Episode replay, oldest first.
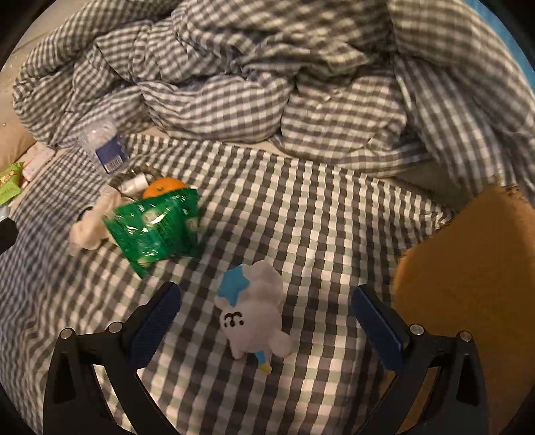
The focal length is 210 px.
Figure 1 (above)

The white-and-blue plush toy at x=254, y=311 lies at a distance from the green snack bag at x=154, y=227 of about 0.10 m.
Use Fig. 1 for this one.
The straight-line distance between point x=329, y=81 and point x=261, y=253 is 0.24 m.
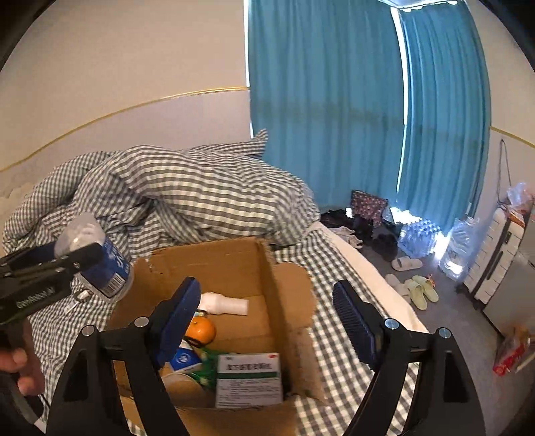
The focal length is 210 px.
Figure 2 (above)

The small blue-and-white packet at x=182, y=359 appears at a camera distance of 0.27 m.
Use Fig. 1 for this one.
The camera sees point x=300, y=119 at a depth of 0.26 m.
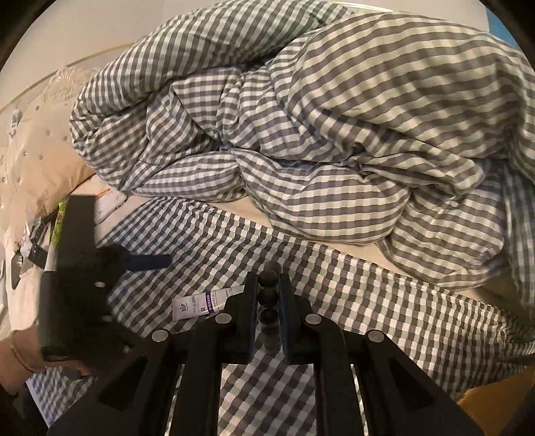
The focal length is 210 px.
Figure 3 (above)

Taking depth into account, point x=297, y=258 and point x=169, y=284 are 0.18 m apart.
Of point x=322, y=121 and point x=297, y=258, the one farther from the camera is point x=297, y=258.
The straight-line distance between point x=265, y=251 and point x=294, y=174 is 0.12 m.
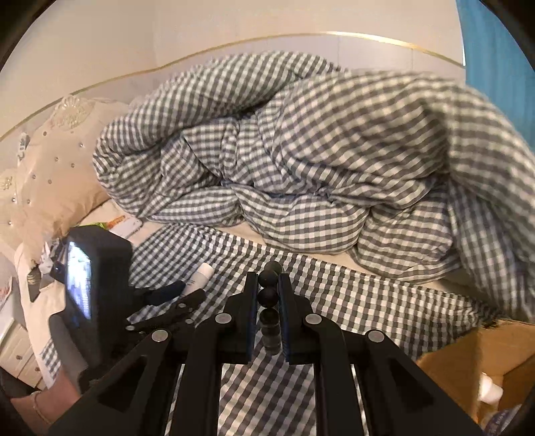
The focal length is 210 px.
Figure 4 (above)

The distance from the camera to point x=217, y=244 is 0.43 m.
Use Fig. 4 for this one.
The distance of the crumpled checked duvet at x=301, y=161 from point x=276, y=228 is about 0.14 m.
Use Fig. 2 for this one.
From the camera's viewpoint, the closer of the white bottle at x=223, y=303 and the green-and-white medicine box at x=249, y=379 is the green-and-white medicine box.
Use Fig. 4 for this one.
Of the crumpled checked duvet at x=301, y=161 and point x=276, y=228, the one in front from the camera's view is the crumpled checked duvet at x=301, y=161.
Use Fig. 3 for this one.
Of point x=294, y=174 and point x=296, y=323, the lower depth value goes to point x=296, y=323.
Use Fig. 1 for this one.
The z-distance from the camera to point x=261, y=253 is 0.19 m.
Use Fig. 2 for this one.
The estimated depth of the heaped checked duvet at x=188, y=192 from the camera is 0.37 m.
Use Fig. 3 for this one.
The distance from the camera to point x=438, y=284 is 0.20 m.
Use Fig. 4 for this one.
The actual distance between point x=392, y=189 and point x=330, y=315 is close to 0.21 m.
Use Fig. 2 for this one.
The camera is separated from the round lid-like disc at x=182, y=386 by 0.24 m.
